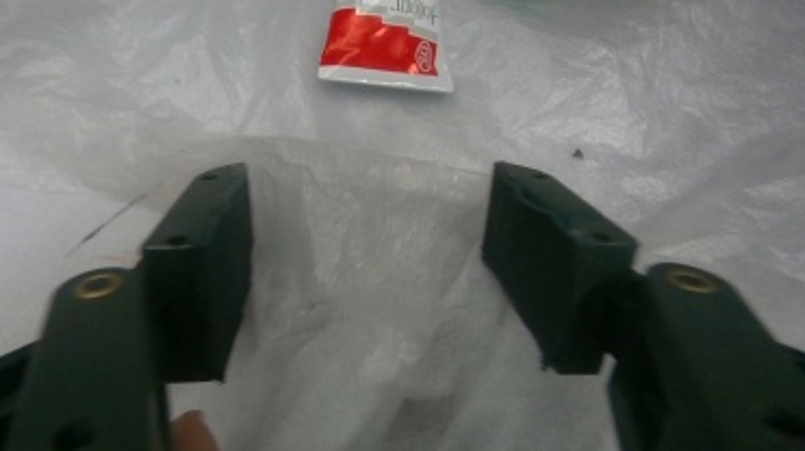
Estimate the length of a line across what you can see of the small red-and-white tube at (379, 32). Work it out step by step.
Actual size ~ 2.8 cm
Endpoints: (328, 32), (439, 32)
Size in pixels = 439 - 328 = 111 px
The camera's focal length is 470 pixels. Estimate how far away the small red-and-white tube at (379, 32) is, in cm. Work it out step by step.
Depth = focal length * actual size / size in pixels = 470 * 2.8 / 111 = 11.9 cm
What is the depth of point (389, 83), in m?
0.12
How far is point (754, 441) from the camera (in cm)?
4.5
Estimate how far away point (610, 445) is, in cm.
9.1
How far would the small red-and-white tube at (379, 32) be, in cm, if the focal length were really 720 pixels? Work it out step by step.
Depth = focal length * actual size / size in pixels = 720 * 2.8 / 111 = 18.2 cm
